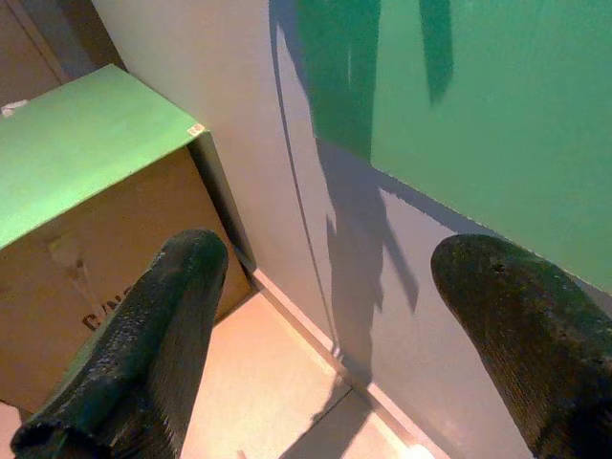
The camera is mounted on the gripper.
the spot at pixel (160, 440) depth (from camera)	6.3 centimetres
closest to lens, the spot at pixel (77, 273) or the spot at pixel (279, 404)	the spot at pixel (77, 273)
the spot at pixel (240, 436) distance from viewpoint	81.4 centimetres
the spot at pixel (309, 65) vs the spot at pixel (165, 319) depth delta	22.3 centimetres
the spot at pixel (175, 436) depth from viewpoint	6.7 centimetres
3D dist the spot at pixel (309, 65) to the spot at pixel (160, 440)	27.4 centimetres
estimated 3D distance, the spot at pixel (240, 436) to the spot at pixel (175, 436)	85.9 centimetres
